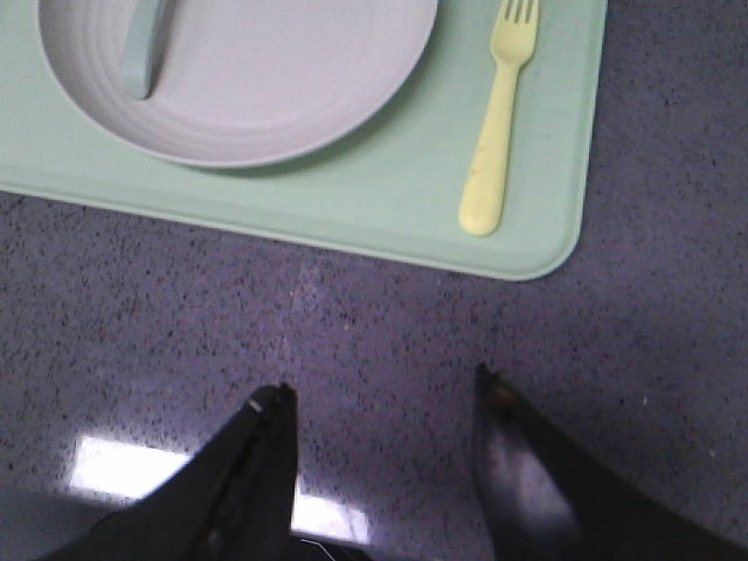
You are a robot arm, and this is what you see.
Going by the image alone, is the fork at (516,28) on the right or the left of the large light-green tray at (378,193)?
=> Right
Which way, up or down in the image, would the fork at (516,28) have to slide to end up at the large light-green tray at (378,193)?
=> Down
moving the gripper 60 cm forward: do the fingertips end up short of the fork at (516,28)? Return a boolean.
=> False
